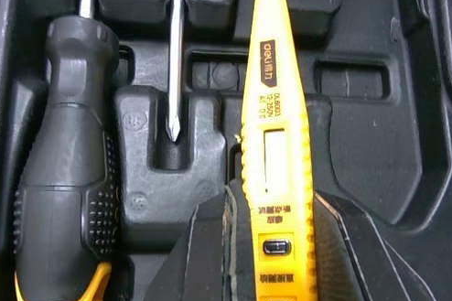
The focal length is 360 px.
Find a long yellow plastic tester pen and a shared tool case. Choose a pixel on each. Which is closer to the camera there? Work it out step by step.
Long yellow plastic tester pen: at (278, 187), depth: about 9.6 cm
Shared tool case: at (414, 139), depth: about 12.8 cm
Comparison: 9.6 < 12.8
Closer to the camera: long yellow plastic tester pen
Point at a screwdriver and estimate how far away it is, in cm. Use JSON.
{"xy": [66, 196], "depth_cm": 9.6}
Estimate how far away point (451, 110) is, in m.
0.125
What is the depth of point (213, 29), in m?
0.119
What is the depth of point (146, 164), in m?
0.105
